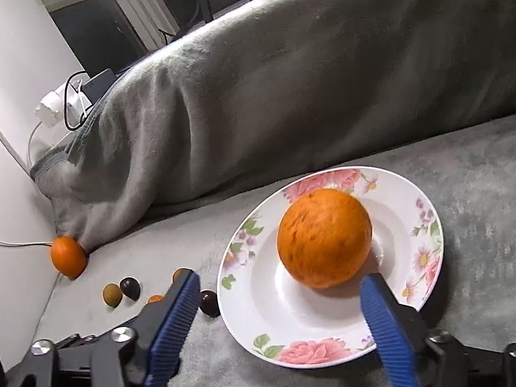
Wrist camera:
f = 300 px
Prompt: The flowered plate seen at (292, 325) remains still. In the picture, must the large bumpy orange seen at (324, 232) travel down or up to get to it?
Response: down

Prompt: Would the large bumpy orange seen at (324, 232) turn out narrow enough for fingers spreading to 5 cm? Yes or no?
Response: no

